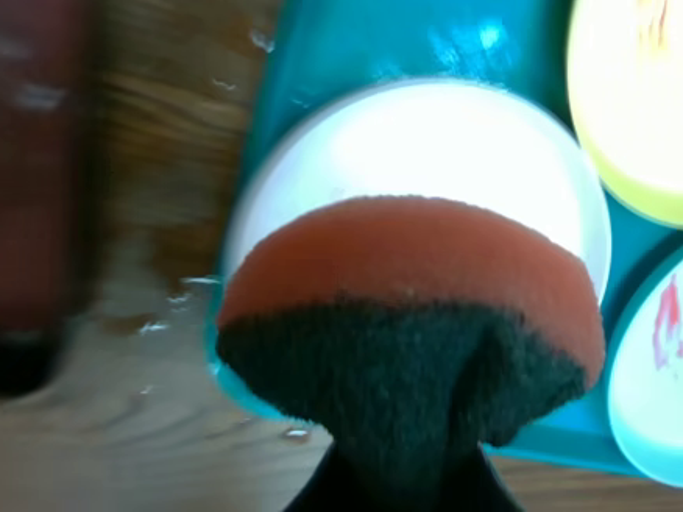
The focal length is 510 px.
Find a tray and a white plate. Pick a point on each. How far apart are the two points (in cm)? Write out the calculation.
Tray: at (379, 27), depth ≈ 22.4 cm
White plate: at (438, 138), depth ≈ 23.4 cm
Gap across the image ≈ 5.4 cm
Depth gap = 23.4 - 22.4 = 1.0 cm
Straight-line distance = sqrt(gap across the image^2 + depth gap^2) = sqrt(5.4^2 + 1.0^2) = 5.5 cm
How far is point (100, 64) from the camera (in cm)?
21.1
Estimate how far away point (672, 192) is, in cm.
26.7
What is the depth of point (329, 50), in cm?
22.3
